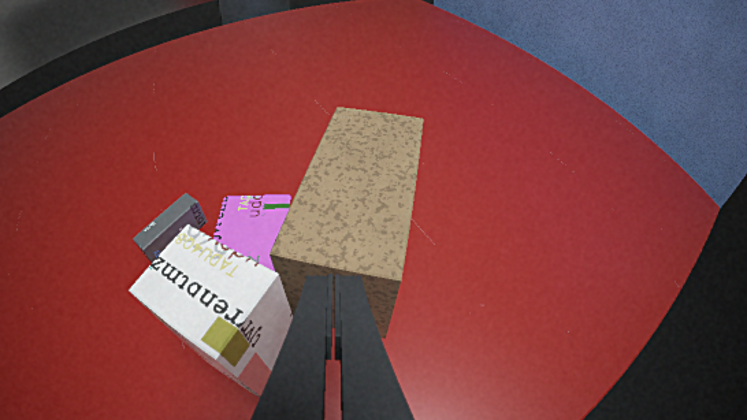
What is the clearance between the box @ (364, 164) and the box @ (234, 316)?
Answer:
about 0.6 in
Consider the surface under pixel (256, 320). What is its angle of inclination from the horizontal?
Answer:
about 90 degrees
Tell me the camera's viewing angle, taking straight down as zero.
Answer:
about 41 degrees
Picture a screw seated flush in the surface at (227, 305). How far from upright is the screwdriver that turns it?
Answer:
about 0 degrees
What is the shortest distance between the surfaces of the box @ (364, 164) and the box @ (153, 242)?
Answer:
about 3.4 in
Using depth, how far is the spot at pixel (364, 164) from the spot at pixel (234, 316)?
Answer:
about 4.2 in
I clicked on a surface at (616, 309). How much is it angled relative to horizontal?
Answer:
about 0 degrees
